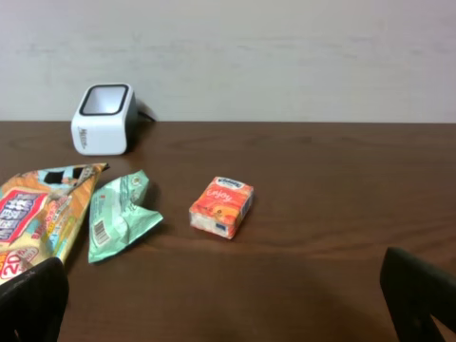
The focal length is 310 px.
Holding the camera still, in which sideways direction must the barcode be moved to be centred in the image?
Right
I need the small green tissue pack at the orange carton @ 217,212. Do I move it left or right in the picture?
Right
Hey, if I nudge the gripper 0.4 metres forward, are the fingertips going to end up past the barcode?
Yes
